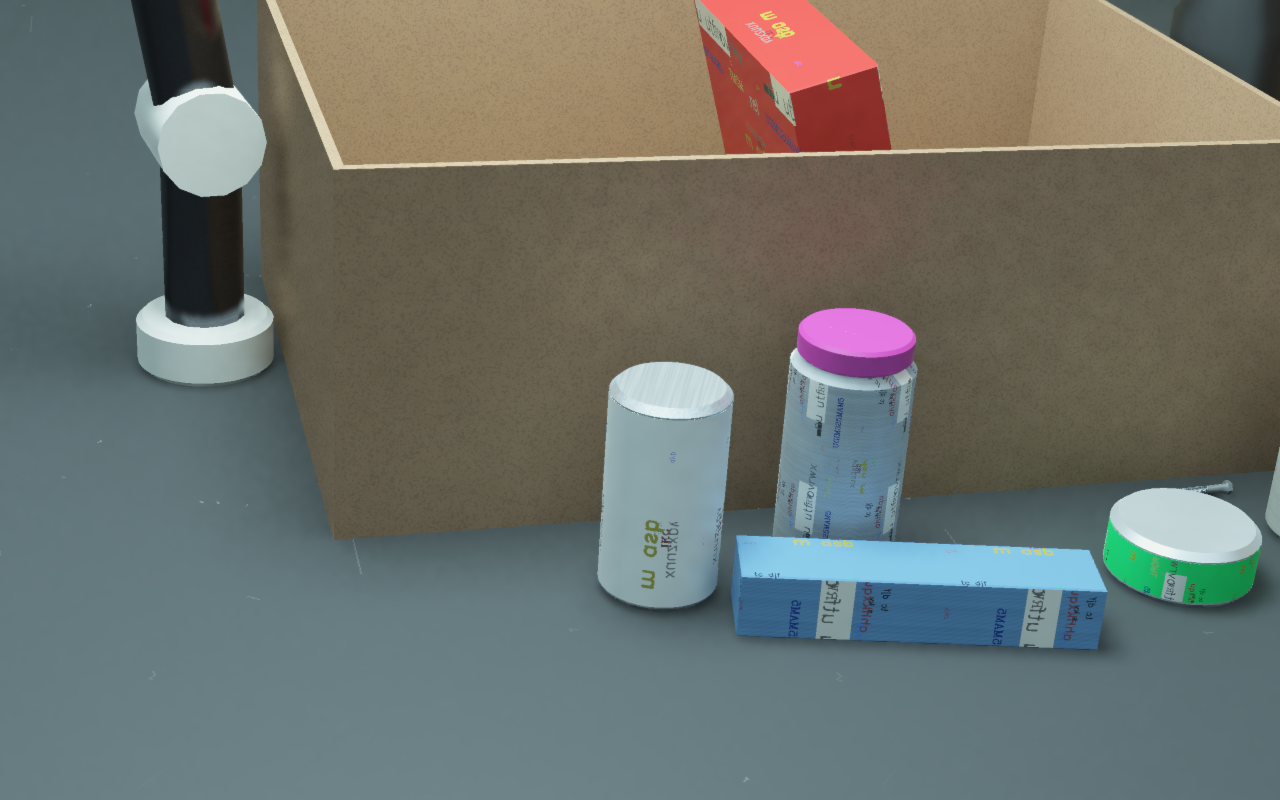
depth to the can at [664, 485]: 3.6 ft
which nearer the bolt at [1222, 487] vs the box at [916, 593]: the box
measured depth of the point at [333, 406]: 3.8 ft
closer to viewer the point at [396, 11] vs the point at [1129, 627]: the point at [1129, 627]
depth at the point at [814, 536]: 3.8 ft
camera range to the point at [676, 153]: 5.1 ft
